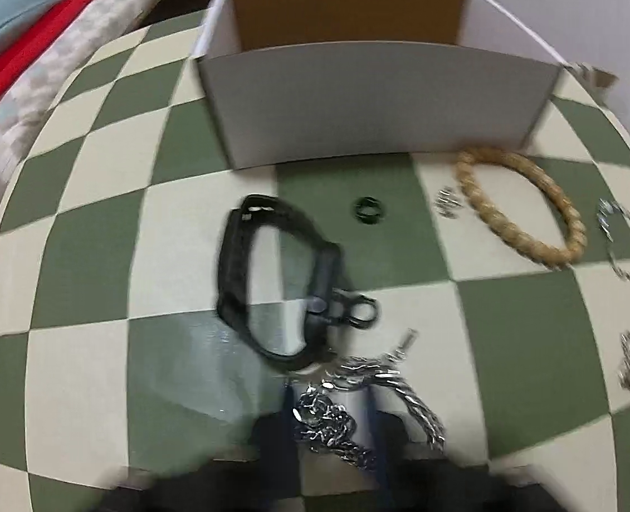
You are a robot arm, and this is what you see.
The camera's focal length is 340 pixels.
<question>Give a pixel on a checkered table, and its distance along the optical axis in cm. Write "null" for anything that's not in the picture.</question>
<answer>(61, 365), 13 centimetres</answer>
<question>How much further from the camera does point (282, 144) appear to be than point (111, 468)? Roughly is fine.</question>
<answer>6 centimetres</answer>
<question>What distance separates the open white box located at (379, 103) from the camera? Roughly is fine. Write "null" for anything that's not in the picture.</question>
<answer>15 centimetres</answer>
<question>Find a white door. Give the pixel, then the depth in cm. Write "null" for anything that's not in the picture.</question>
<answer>null</answer>
